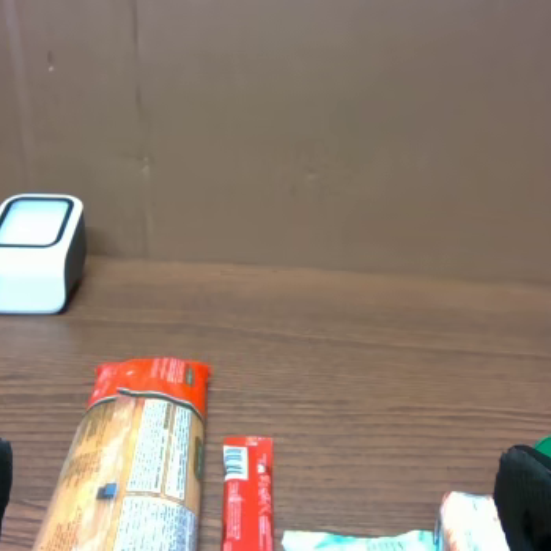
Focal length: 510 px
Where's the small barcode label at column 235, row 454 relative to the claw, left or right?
left
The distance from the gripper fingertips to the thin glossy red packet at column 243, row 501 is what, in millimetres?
226
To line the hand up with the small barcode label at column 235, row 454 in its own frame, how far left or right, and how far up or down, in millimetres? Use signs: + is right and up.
(-13, -174)
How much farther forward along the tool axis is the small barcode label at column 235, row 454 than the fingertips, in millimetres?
188
